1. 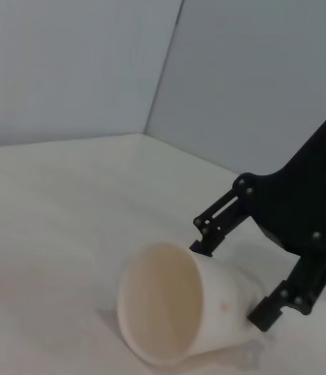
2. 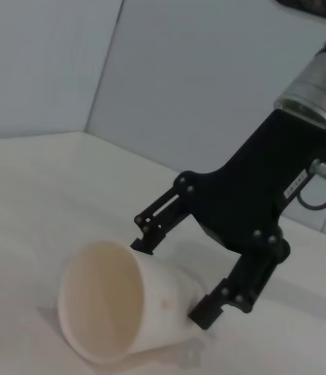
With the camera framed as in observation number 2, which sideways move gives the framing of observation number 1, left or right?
left

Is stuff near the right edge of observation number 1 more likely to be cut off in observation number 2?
no

